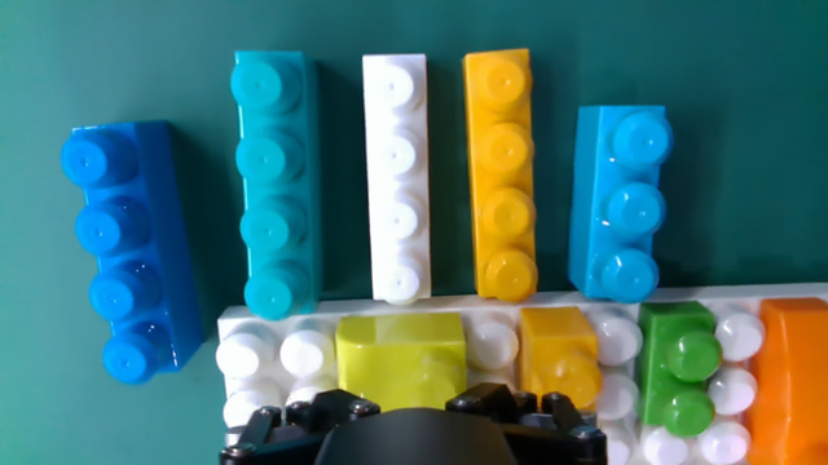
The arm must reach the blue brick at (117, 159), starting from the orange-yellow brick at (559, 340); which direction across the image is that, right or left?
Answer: Left
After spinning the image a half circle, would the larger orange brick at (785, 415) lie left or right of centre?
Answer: Left
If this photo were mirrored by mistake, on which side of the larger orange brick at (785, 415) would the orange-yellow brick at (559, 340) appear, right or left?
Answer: Right
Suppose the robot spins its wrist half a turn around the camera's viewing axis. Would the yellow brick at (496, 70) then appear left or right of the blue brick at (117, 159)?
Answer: Left
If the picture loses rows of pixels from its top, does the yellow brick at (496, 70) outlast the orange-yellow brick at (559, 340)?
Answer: No
